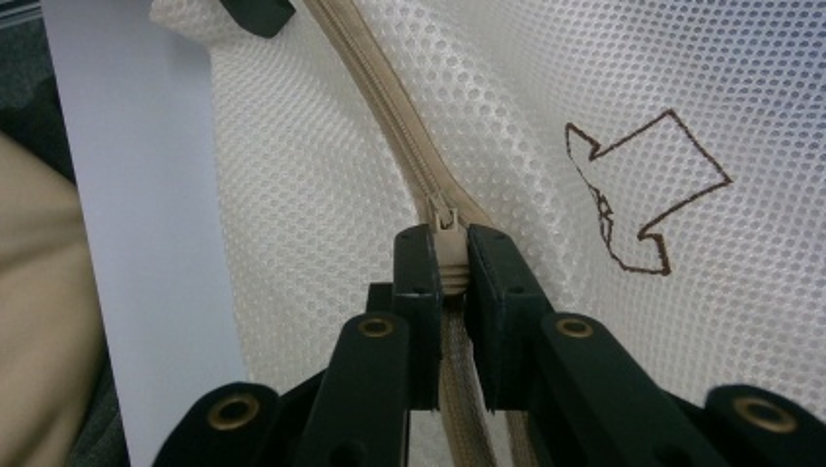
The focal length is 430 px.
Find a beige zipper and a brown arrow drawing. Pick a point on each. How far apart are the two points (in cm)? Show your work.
Beige zipper: pixel (449, 209), depth ≈ 9.8 cm
Brown arrow drawing: pixel (645, 176), depth ≈ 15.4 cm
Gap in the image plane ≈ 7.8 cm
Depth gap = 15.4 - 9.8 = 5.6 cm
Total distance = √(gap in the image plane² + depth gap²) = √(7.8² + 5.6²) = 9.6 cm
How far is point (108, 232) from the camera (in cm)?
16.9
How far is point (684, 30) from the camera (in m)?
0.163
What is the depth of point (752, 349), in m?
0.137
